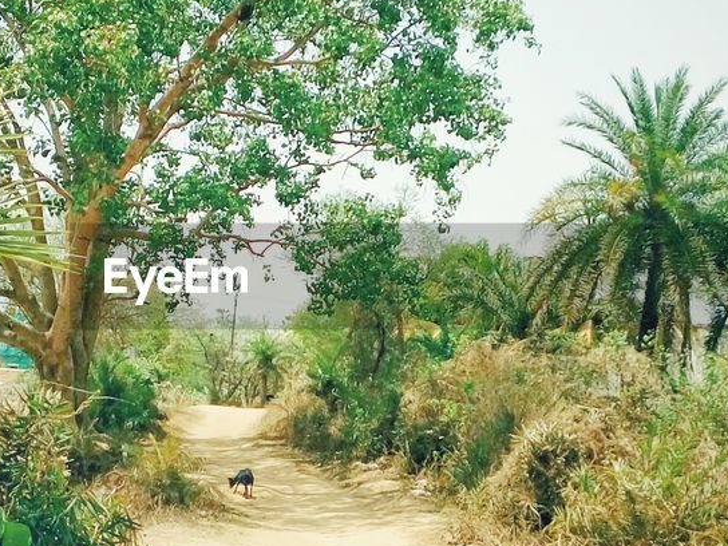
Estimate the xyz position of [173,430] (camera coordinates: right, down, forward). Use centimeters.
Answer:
(-389, 320, 2173)

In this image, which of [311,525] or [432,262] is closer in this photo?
[311,525]

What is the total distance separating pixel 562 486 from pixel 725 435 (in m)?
1.68

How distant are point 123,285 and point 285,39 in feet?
16.1

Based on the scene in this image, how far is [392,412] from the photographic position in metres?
17.6

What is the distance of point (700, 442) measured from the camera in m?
9.91

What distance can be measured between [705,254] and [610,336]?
6239mm

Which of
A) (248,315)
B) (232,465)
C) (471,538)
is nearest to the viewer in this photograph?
(471,538)

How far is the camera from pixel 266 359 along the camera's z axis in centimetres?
3275

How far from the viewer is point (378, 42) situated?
12.8 metres

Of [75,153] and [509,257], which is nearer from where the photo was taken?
[75,153]

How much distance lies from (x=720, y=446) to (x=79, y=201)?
7.66 m

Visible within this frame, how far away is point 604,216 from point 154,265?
29.7 ft

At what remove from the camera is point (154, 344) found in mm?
26298

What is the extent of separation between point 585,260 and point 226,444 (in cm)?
889

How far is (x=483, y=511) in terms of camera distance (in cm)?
1136

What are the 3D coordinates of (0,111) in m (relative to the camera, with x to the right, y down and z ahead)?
(-3.92, -1.74, 11.46)

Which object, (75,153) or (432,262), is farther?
(432,262)

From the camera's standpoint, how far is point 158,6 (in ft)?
38.9

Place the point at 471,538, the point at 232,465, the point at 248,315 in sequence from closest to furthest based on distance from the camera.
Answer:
the point at 471,538 → the point at 232,465 → the point at 248,315

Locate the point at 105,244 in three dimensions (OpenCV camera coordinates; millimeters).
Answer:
(-3579, -398, 14704)

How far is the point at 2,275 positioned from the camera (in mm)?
16684

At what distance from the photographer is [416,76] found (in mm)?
13052
